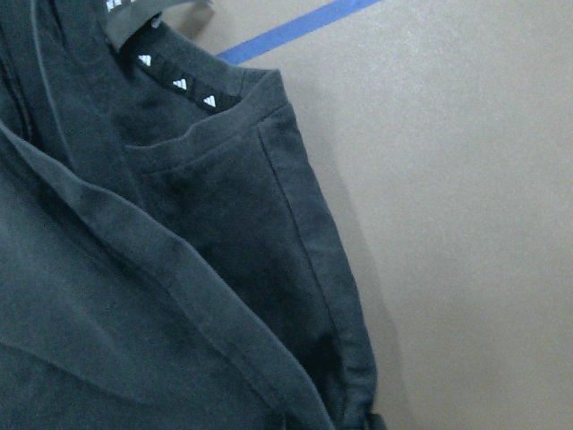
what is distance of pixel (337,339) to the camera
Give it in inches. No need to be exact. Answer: About 6 inches.
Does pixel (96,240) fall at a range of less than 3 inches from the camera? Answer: Nope.
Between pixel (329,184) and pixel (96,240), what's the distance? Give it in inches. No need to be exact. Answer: About 4 inches.
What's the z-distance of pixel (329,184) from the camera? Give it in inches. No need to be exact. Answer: About 7 inches.
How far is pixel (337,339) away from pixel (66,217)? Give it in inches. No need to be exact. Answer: About 5 inches.
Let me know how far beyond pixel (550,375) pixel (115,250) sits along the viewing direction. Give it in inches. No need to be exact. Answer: About 1 inch.
